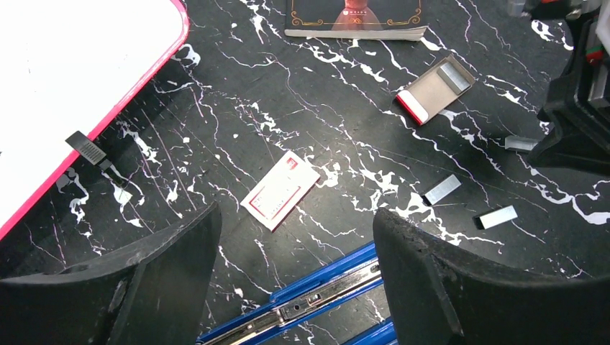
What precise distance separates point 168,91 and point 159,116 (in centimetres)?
2.8

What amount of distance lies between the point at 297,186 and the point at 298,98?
9.4 centimetres

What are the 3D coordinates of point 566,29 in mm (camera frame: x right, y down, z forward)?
(291, -158, 334)

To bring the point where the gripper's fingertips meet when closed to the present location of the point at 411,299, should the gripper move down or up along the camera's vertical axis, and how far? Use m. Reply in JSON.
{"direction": "down", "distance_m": 0.022}

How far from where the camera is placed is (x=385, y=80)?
0.32m

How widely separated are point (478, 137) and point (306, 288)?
0.22 meters

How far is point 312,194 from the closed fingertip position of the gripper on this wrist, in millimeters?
147

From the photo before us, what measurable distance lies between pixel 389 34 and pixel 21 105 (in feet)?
1.09

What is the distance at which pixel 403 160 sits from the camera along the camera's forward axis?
0.30 metres

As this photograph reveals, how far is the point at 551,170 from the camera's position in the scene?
30.1cm

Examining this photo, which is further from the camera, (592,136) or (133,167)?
(133,167)

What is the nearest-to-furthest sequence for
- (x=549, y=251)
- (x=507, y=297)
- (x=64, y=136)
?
(x=507, y=297) → (x=64, y=136) → (x=549, y=251)

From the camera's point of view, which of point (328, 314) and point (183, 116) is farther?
point (183, 116)

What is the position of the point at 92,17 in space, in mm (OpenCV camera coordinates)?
(-163, -125, 242)

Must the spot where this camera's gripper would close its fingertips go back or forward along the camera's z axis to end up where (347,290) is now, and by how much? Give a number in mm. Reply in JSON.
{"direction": "forward", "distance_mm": 103}

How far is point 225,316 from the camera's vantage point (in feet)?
0.89

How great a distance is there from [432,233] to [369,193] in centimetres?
6.9

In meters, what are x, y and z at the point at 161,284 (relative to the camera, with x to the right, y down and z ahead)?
(-0.040, 0.032, 0.089)

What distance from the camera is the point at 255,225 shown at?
0.29m

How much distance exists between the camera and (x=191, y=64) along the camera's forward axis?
0.32 meters

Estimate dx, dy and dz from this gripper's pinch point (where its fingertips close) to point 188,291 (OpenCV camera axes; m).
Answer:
(-0.037, 0.024, -0.039)

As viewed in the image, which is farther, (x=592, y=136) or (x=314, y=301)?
(x=314, y=301)

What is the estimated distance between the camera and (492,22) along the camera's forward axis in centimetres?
33.6

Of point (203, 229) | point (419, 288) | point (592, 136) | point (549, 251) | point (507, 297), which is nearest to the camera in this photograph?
point (507, 297)

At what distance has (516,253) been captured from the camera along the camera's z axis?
285mm

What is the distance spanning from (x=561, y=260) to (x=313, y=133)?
259 millimetres

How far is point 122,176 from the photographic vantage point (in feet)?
0.98
